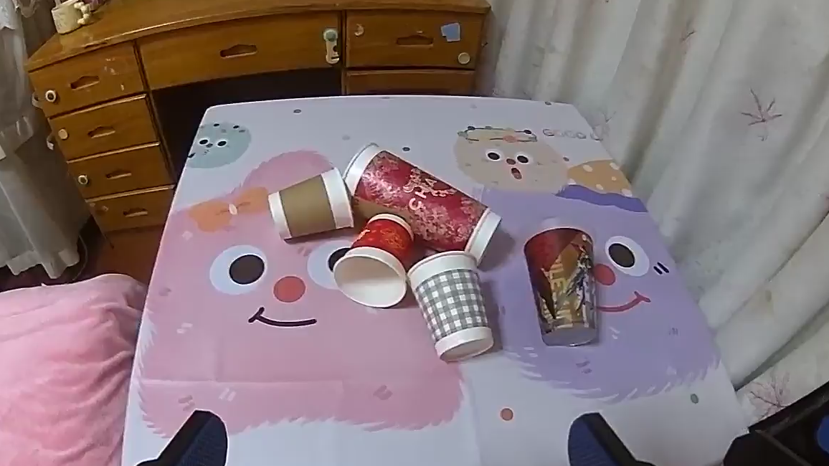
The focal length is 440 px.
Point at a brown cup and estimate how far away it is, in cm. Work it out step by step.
Pixel: (313, 205)
Endpoints: (273, 220), (348, 196)
Size in pixels = √((348 - 273)² + (220 - 196)²) = 79 px
True size ≈ 8.8 cm
Depth = focal length × true size / size in pixels = 440 × 8.8 / 79 = 49.0 cm
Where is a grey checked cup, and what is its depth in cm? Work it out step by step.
Pixel: (452, 302)
Endpoints: (437, 254), (466, 358)
Size in pixels = √((466 - 437)² + (358 - 254)²) = 108 px
True size ≈ 10.1 cm
Depth = focal length × true size / size in pixels = 440 × 10.1 / 108 = 41.1 cm
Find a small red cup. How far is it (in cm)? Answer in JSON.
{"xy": [377, 262], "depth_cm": 42.2}
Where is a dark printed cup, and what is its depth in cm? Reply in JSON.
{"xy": [562, 280], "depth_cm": 42.1}
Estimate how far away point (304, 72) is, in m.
1.022
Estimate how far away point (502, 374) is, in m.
0.428
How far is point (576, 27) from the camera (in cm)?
67.1
